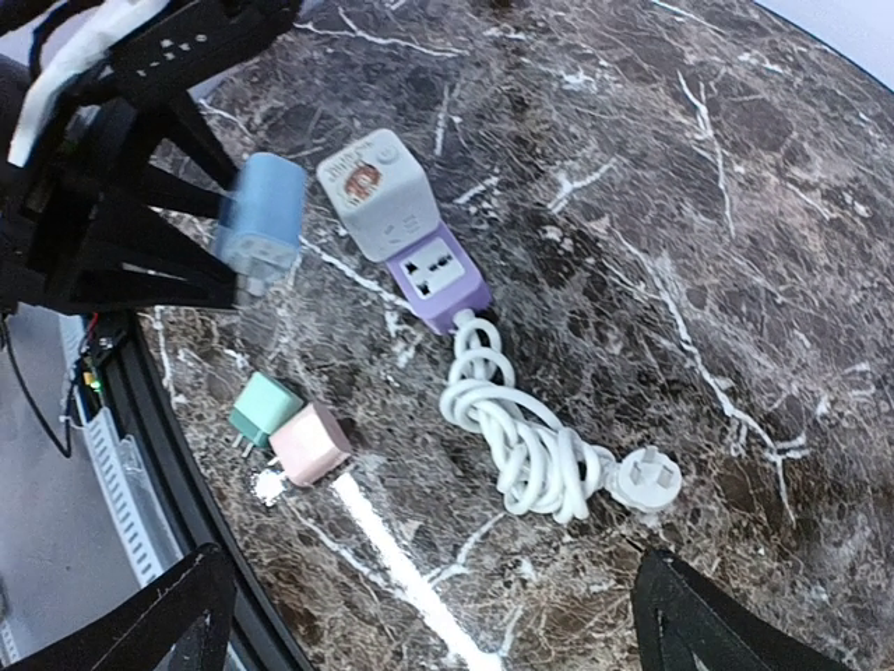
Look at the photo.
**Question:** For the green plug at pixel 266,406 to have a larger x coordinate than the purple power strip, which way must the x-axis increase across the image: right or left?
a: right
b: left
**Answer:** b

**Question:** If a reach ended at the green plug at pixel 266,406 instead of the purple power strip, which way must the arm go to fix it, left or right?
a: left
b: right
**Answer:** b

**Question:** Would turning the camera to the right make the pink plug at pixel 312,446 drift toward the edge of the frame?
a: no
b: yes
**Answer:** b

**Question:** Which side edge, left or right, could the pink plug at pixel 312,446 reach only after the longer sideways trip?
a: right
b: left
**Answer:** a

